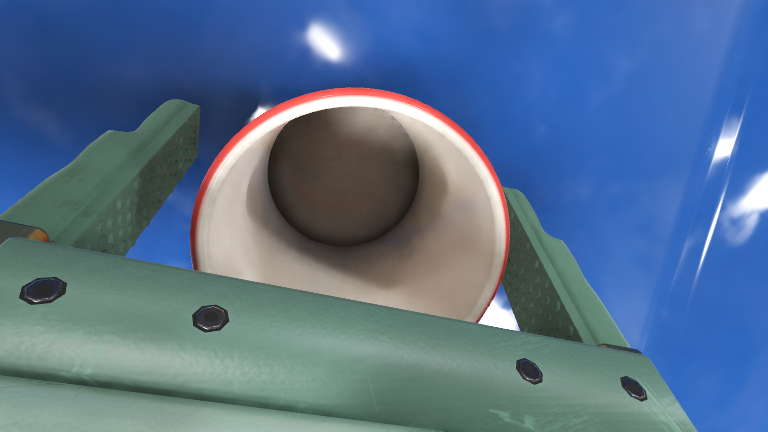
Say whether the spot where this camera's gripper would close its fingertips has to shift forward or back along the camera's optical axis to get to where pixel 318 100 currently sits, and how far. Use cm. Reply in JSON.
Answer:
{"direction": "back", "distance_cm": 6.4}

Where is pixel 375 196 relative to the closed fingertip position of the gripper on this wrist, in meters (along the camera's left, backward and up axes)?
(-0.007, -0.038, -0.008)

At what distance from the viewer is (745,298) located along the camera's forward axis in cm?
24.6

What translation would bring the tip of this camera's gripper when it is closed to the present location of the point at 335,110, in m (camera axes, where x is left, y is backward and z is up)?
(0.010, -0.023, 0.029)

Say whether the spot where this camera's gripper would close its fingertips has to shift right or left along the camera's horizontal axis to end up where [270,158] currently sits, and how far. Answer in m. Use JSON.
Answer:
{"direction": "left", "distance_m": 0.039}

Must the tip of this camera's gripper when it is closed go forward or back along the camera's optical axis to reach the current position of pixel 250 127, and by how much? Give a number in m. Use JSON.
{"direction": "back", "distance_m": 0.063}

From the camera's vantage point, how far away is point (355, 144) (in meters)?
0.18

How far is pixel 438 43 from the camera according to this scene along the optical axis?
178mm

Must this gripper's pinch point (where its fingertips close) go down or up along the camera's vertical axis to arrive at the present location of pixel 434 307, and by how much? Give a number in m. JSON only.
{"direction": "down", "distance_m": 0.045}

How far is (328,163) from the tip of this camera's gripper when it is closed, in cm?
3.4

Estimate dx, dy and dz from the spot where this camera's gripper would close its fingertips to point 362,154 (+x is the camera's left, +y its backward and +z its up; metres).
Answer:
(-0.001, -0.031, 0.011)

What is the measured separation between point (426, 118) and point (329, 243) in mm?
113

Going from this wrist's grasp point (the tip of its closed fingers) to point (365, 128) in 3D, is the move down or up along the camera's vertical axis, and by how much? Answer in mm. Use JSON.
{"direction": "up", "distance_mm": 22}

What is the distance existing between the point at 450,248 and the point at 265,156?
0.08 metres

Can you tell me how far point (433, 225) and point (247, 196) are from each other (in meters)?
0.07

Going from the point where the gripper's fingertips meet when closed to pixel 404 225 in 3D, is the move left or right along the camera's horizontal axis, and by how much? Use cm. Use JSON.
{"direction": "right", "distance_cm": 2.0}

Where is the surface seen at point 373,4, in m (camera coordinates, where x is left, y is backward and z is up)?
(0.004, -0.170, 0.088)

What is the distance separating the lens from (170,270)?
0.06m

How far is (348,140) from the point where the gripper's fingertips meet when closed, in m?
0.03

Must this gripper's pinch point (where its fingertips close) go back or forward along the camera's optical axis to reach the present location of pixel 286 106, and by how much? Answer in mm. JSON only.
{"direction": "back", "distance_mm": 64}
